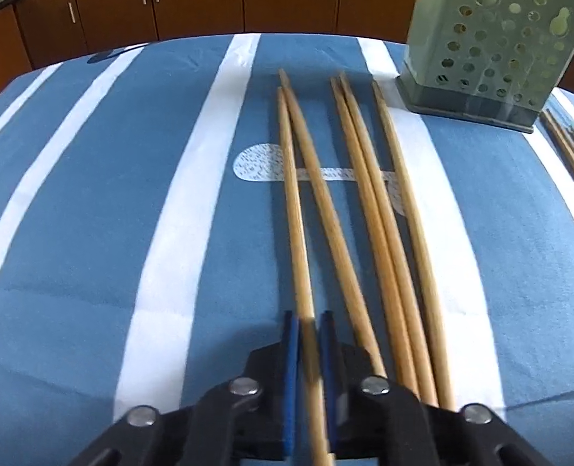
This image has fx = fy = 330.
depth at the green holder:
17 centimeters
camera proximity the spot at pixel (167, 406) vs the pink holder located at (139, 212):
not in this picture
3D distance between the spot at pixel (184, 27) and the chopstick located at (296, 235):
140 centimeters
